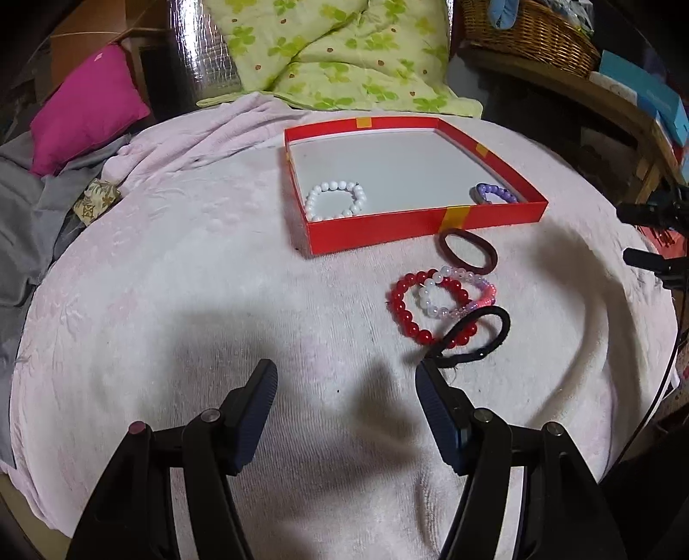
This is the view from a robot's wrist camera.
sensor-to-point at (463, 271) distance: 18.3 cm
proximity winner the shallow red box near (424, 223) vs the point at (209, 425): The point at (209, 425)
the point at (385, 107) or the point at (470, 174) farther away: The point at (385, 107)
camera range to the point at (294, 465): 11.8 cm
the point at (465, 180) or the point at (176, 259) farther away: The point at (465, 180)
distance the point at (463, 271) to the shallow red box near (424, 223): 5.2 cm
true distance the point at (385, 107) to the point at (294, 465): 71.4 cm
